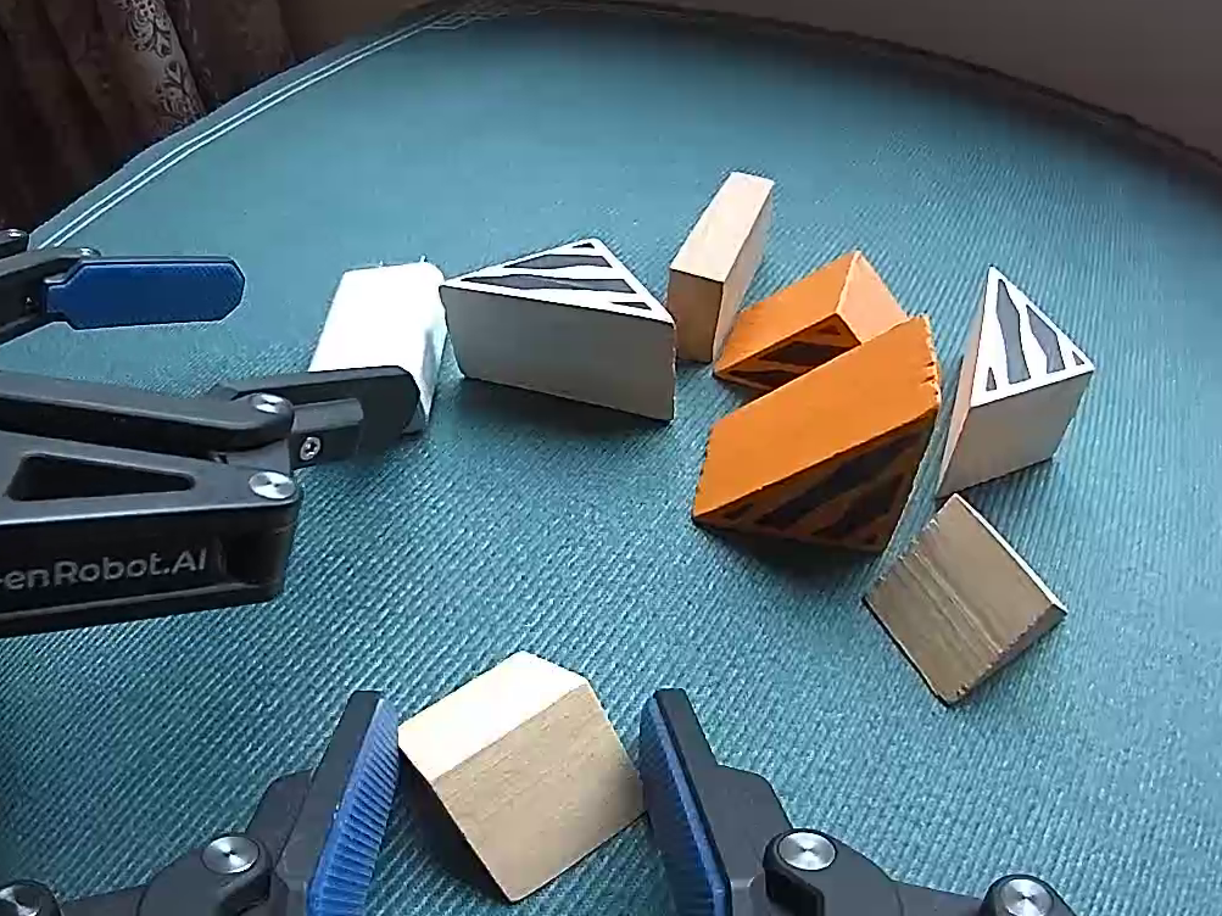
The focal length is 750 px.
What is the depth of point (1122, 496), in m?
0.143
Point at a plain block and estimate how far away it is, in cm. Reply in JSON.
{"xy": [520, 769], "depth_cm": 11.1}
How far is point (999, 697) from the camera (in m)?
0.121
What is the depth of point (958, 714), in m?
0.121
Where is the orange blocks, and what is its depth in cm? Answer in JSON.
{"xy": [824, 440], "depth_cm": 13.4}
